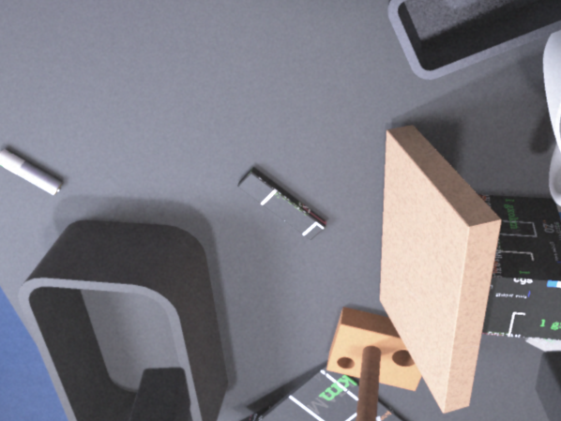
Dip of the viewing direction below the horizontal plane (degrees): 52
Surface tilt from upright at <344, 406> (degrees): 73
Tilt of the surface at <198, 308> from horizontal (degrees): 90
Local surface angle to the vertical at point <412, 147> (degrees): 0
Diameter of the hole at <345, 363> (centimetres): 1.4
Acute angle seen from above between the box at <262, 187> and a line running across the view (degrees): 38
